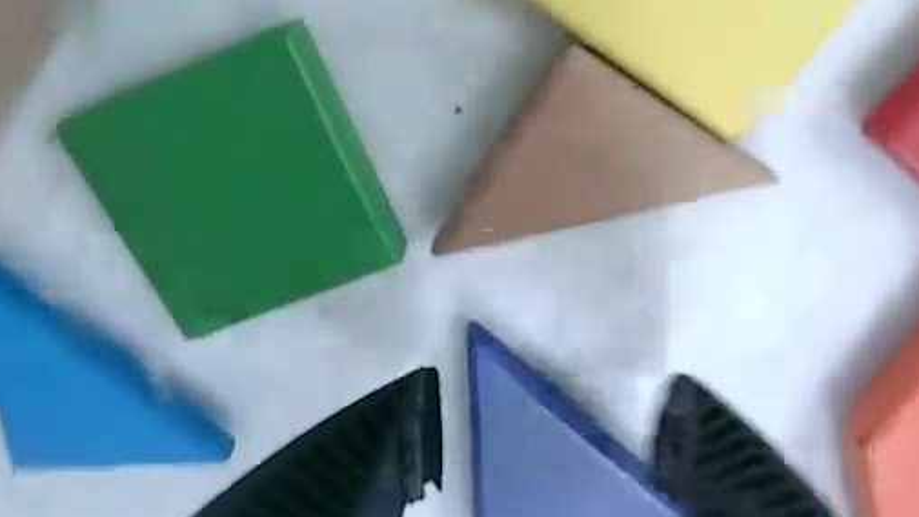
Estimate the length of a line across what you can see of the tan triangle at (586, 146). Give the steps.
True span ~ 2.5 cm
Edges: (564, 49), (604, 221)
Apparent span = sqrt((604 - 564)**2 + (221 - 49)**2) = 177 px
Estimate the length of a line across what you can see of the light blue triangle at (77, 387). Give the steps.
True span ~ 2.5 cm
Edges: (20, 468), (111, 341)
Apparent span = sqrt((111 - 20)**2 + (468 - 341)**2) = 156 px
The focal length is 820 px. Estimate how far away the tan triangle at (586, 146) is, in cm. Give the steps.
Depth = focal length * true span / apparent span = 820 * 2.5 / 177 = 11.6 cm
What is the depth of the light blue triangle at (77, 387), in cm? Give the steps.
Depth = focal length * true span / apparent span = 820 * 2.5 / 156 = 13.1 cm
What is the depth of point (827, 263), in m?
0.13
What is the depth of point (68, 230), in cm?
12.3
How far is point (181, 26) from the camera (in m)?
0.11
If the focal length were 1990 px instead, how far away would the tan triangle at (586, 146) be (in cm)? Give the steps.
Depth = focal length * true span / apparent span = 1990 * 2.5 / 177 = 28.1 cm
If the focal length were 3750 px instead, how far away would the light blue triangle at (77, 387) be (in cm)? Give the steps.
Depth = focal length * true span / apparent span = 3750 * 2.5 / 156 = 60.1 cm
